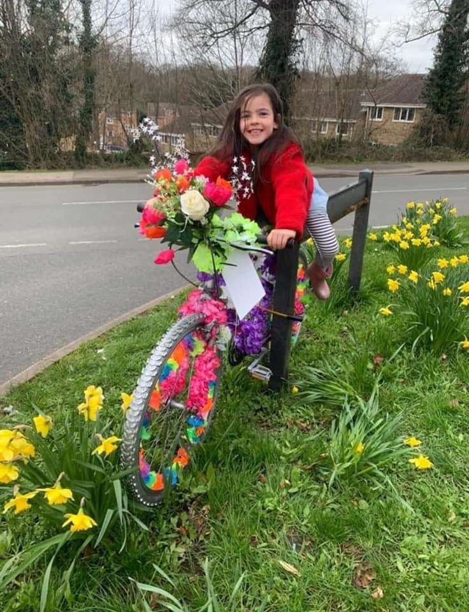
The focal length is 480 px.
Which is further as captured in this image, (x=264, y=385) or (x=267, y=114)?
(x=264, y=385)

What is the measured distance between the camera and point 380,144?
71.0ft

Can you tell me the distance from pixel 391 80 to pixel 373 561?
23362 mm

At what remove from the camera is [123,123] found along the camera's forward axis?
17.1 metres

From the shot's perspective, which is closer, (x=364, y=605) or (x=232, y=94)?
(x=364, y=605)

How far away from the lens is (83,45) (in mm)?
16141

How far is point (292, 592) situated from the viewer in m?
1.69

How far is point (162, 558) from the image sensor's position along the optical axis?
181cm

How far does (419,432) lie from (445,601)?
3.07ft

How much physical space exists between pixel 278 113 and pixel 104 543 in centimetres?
204

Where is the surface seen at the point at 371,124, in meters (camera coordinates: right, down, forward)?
(5.88, -7.80, 20.84)

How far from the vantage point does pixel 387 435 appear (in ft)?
7.57

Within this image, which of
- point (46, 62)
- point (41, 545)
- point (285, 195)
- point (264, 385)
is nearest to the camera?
point (41, 545)

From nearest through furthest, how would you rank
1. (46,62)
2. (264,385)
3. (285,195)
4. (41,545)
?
(41,545) < (285,195) < (264,385) < (46,62)

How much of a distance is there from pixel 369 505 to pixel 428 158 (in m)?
22.8

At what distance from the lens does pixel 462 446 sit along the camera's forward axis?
2367 mm

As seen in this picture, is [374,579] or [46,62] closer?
[374,579]

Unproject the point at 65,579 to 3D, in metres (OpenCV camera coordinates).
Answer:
(-0.58, 0.93, 1.65)

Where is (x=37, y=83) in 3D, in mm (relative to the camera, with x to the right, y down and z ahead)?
(-6434, -7266, 15797)

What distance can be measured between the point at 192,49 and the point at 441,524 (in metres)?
19.1

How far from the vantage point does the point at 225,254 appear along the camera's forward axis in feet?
6.85

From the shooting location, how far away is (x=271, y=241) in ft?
6.73

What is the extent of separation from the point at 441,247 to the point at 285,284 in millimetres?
3610
